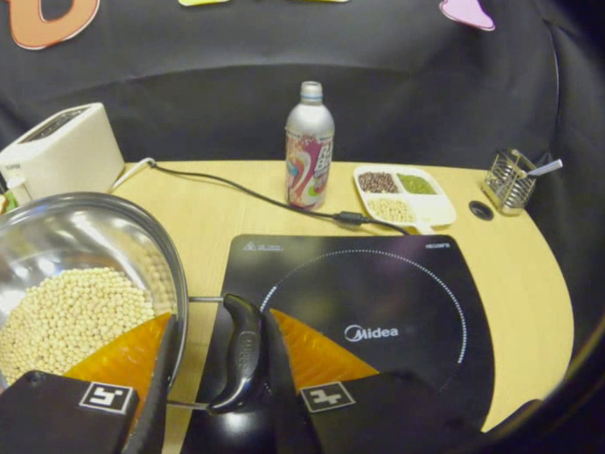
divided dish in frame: 1.
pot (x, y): column 55, row 252
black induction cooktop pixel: column 378, row 306
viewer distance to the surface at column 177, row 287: 0.142 m.
